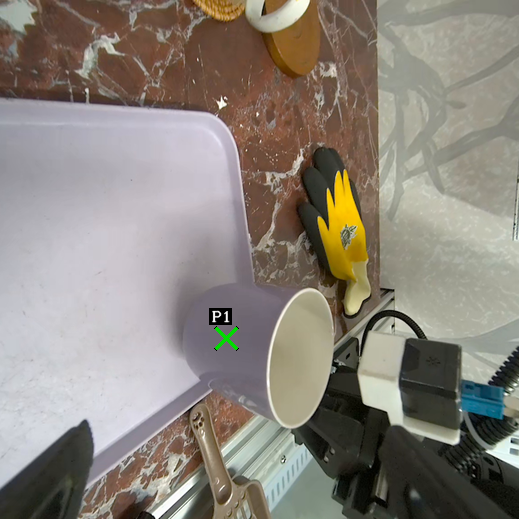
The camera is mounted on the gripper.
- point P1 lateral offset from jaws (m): left 0.004
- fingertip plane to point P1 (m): 0.106
